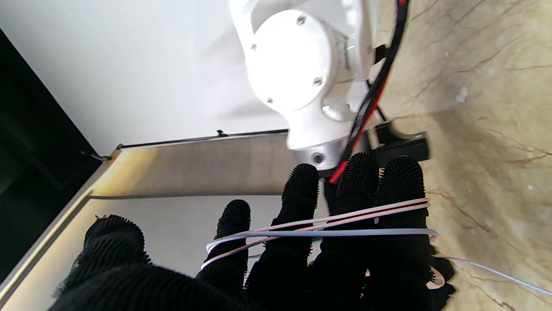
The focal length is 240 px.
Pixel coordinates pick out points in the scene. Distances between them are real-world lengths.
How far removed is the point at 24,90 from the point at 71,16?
75.5 cm

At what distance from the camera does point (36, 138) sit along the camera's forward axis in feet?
5.87

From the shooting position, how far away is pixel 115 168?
105.6 cm

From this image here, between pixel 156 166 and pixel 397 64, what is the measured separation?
95.2cm

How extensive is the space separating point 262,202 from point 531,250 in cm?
64.2

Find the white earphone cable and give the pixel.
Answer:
[319, 229]

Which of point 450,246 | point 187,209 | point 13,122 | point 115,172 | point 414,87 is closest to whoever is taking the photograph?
point 450,246

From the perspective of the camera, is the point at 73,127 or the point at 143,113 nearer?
the point at 143,113

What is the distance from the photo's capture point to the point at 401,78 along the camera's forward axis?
512 millimetres

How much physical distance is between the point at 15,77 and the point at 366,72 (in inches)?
96.75

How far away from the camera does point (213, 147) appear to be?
1.07 m

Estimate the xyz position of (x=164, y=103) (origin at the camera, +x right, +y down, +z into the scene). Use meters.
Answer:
(-0.772, -0.448, 1.740)

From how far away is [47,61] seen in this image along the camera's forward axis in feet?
5.38

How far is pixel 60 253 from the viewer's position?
737mm

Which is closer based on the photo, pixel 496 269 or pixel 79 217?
pixel 496 269

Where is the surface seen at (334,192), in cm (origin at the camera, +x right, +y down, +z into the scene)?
(6.3, 2.8, 22.7)

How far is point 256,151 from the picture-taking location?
3.295 feet

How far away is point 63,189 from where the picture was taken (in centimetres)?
196.6
